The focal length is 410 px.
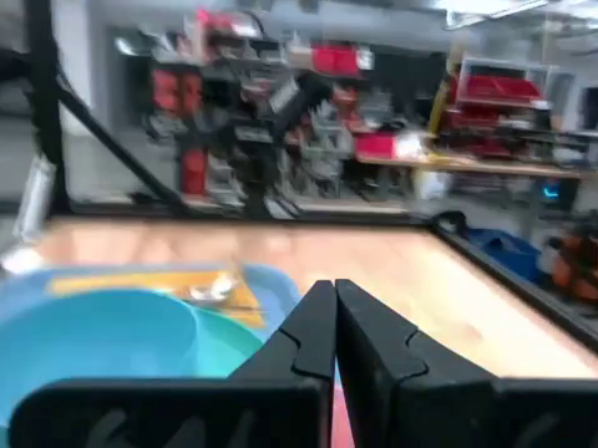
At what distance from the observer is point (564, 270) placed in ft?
7.642

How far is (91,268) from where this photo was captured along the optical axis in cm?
51.9

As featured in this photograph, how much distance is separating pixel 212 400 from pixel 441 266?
26.67 inches

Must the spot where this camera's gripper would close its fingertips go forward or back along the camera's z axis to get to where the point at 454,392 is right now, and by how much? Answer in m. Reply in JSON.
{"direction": "back", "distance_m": 0.066}

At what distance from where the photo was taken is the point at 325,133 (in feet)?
7.803

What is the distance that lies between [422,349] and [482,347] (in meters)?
0.438

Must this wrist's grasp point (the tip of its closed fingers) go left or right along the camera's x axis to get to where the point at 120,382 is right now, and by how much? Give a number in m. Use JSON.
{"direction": "left", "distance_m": 0.024}

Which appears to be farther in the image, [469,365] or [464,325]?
[464,325]

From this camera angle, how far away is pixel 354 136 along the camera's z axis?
2.496 m

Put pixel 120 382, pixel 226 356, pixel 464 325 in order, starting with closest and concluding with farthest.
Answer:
pixel 120 382 < pixel 226 356 < pixel 464 325

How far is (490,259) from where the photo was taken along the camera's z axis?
2.276 feet

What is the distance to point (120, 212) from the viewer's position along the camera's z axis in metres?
0.740

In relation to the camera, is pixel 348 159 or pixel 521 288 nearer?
pixel 521 288

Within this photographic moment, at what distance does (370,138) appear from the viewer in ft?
8.128

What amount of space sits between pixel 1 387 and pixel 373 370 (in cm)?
29.0

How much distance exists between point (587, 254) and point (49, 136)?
2640 mm

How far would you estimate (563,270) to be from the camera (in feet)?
7.667

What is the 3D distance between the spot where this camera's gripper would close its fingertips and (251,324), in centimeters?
34.7

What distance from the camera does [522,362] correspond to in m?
0.425

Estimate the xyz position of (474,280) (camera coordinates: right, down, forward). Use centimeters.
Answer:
(27.0, 8.8, 62.2)

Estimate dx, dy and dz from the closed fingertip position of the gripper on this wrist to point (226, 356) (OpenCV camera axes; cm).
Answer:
(-7.3, 9.8, 24.4)

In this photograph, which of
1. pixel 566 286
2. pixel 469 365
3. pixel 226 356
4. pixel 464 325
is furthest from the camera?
pixel 566 286

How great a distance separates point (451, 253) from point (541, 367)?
0.333m

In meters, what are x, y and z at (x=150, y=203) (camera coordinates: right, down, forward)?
(-0.284, -0.039, 0.758)

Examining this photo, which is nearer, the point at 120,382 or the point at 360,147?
the point at 120,382

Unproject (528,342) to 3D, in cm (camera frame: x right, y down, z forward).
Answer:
(26.6, 13.8, 46.5)

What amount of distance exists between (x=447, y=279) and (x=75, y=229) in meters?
0.601
